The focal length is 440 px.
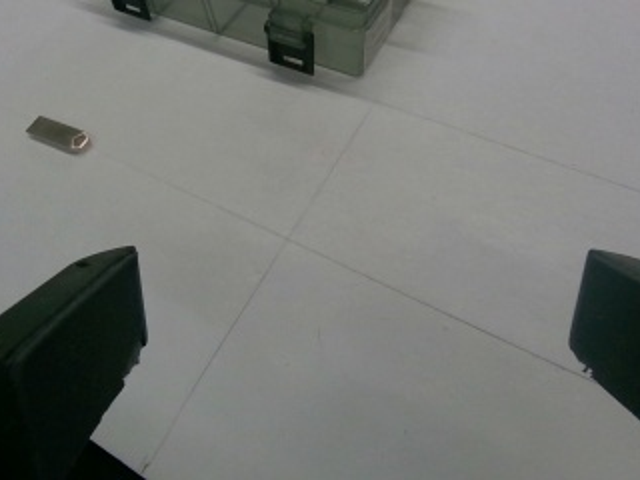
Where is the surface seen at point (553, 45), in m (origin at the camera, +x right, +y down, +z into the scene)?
(0.131, -0.110, 0.244)

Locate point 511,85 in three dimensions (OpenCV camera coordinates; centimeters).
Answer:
(10.2, -8.3, 23.3)

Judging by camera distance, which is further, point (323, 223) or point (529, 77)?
point (529, 77)

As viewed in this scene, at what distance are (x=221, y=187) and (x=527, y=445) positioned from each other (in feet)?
0.554

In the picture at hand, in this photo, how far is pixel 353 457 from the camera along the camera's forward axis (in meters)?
0.158

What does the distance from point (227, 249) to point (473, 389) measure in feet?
0.388

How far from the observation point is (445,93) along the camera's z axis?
0.762ft

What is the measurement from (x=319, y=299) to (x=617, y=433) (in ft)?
0.393

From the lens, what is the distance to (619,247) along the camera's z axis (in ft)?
0.618

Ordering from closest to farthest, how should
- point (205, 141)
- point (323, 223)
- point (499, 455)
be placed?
1. point (499, 455)
2. point (323, 223)
3. point (205, 141)

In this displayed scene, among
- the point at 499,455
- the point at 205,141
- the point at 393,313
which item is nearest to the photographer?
the point at 499,455

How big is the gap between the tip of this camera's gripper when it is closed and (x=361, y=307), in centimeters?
7.4

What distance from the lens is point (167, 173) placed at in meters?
0.220

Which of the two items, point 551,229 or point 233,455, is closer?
point 233,455

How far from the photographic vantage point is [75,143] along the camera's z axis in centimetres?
23.0

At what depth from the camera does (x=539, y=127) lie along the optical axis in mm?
219

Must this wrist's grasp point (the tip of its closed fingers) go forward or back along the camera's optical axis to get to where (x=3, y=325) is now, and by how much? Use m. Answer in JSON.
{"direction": "back", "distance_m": 0.052}

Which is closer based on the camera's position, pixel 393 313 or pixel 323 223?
pixel 393 313

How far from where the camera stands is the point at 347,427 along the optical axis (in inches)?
6.40

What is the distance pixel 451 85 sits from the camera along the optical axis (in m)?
0.235

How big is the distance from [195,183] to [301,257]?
0.068m

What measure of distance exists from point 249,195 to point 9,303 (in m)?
0.119

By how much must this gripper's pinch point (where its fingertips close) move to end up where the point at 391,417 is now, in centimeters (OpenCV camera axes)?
(1.9, 6.0, 5.1)

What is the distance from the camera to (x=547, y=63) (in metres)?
0.238

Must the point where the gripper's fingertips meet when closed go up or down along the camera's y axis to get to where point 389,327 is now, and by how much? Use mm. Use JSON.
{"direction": "down", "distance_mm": 29}

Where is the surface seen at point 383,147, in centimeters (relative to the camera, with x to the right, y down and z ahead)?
(3.2, -4.7, 21.9)

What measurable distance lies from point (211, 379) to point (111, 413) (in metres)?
0.041
